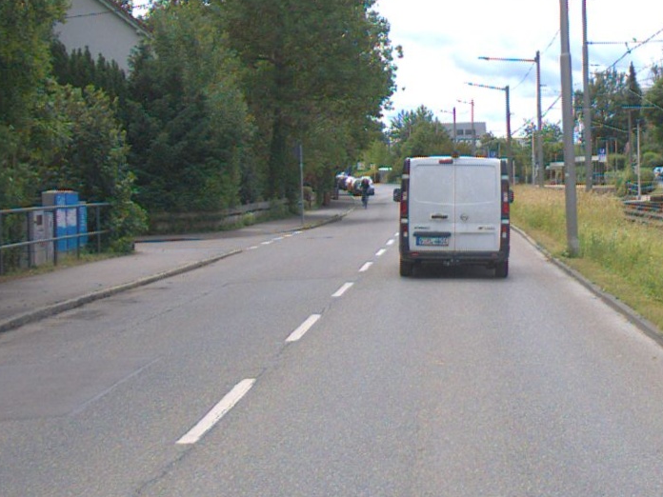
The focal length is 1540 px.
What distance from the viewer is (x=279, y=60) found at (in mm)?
71309

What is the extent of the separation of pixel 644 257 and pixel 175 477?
15.3 meters

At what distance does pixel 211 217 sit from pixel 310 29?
49.3 feet

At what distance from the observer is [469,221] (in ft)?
80.6

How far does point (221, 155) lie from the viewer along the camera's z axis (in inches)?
2182

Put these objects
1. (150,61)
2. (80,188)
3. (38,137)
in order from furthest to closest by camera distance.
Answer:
(150,61)
(80,188)
(38,137)

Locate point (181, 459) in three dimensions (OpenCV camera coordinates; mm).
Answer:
(-828, 1121, 8779)

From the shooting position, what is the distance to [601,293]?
21685 millimetres

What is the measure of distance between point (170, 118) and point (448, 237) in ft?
104

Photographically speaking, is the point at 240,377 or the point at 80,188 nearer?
the point at 240,377

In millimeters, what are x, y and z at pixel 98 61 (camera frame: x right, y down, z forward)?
(-9297, -7191, 62917)

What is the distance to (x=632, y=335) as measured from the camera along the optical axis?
15.9 metres

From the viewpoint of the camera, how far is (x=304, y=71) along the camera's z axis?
70757 millimetres

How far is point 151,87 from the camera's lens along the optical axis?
55683 millimetres

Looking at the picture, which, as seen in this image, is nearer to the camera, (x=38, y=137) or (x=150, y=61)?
(x=38, y=137)

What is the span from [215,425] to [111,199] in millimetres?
27122

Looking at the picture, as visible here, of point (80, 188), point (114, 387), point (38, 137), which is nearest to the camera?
point (114, 387)

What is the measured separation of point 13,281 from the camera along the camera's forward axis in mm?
27418

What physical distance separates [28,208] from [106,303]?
862 centimetres

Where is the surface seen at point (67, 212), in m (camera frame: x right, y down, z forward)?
(-5.68, -0.75, 34.08)

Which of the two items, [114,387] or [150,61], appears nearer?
[114,387]

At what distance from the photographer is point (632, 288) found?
69.3ft

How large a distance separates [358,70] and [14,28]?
43.6 m
